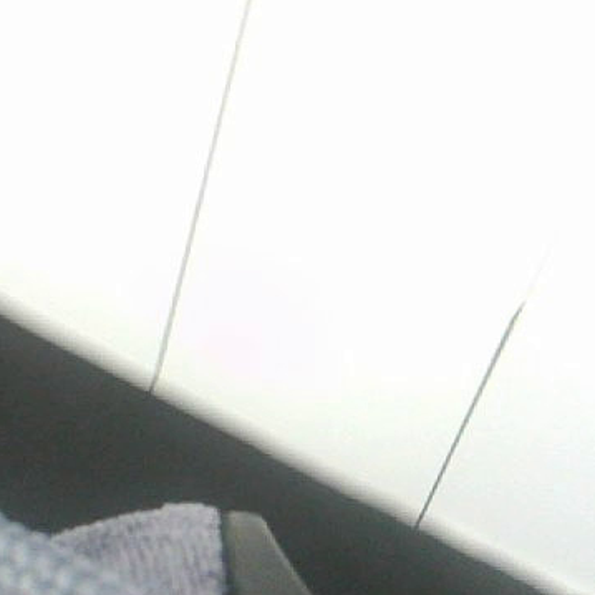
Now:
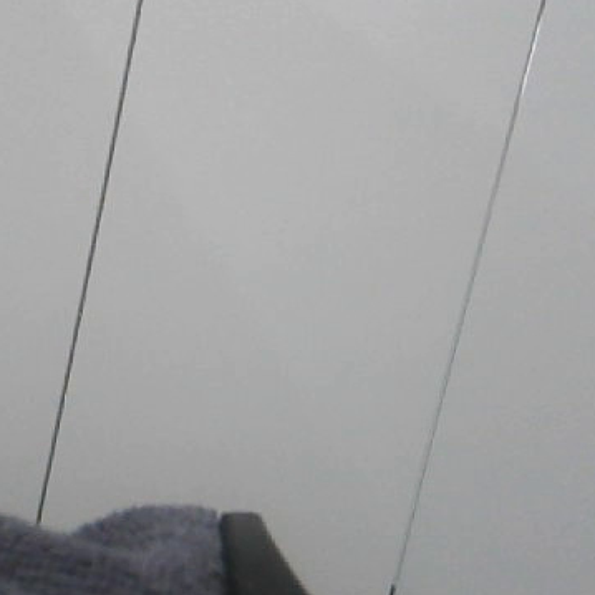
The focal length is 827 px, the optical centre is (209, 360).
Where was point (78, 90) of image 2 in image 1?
out of view
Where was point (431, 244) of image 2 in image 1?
out of view
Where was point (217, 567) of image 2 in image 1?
on the gripper
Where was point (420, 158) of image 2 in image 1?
out of view
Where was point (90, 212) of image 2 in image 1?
out of view
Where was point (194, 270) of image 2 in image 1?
out of view
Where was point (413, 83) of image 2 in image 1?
out of view
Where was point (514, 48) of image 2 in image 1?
out of view
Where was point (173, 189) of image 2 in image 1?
out of view
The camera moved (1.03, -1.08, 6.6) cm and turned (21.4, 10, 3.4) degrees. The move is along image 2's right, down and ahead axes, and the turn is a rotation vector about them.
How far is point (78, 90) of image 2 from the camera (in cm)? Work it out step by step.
Same point in image 1: out of view, so can't triangulate
Depth by eye ≈ 82.0 cm
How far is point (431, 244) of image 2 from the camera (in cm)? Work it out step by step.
Same point in image 1: out of view, so can't triangulate
Depth by eye ≈ 78.3 cm
